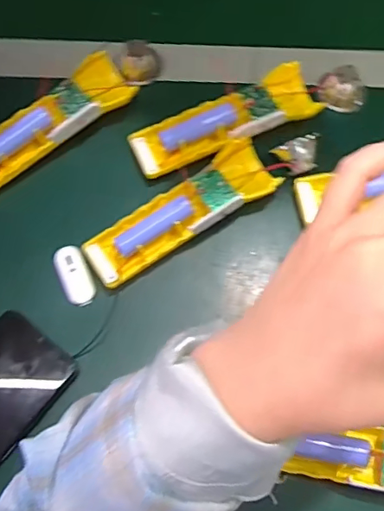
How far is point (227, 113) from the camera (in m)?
0.432
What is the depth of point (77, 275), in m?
0.406
